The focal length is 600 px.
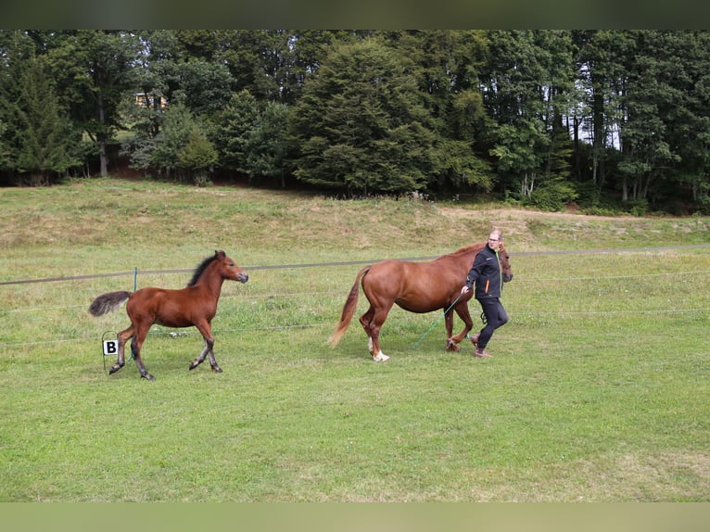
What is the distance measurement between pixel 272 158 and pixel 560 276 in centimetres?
4151

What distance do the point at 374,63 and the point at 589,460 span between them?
160ft

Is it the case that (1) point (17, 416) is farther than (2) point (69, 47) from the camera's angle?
No

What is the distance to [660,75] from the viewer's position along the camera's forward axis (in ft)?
157

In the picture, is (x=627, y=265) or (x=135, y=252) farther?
(x=135, y=252)

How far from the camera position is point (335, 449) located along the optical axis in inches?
245

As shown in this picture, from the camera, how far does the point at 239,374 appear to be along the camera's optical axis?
9.51m

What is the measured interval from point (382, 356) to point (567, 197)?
47.7 metres

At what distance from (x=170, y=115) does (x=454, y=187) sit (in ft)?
91.3

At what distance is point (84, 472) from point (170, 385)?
3.23 meters

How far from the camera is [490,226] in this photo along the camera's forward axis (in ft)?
121

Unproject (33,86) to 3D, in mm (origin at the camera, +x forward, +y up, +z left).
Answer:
(51688, 15541, 27829)

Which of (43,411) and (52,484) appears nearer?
(52,484)

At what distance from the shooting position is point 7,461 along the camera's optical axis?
613cm

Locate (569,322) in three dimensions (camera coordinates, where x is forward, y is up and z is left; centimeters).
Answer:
(1295, -122, -466)

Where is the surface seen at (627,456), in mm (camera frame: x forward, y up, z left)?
(5836, -1863, -2671)

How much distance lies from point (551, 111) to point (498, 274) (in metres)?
49.4

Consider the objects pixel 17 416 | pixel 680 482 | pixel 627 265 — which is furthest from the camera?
pixel 627 265

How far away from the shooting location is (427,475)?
5.50 m

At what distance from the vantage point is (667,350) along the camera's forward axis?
33.5ft

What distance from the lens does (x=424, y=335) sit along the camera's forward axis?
1205cm

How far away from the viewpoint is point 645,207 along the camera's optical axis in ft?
168

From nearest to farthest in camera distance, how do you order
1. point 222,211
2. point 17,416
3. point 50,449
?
point 50,449
point 17,416
point 222,211
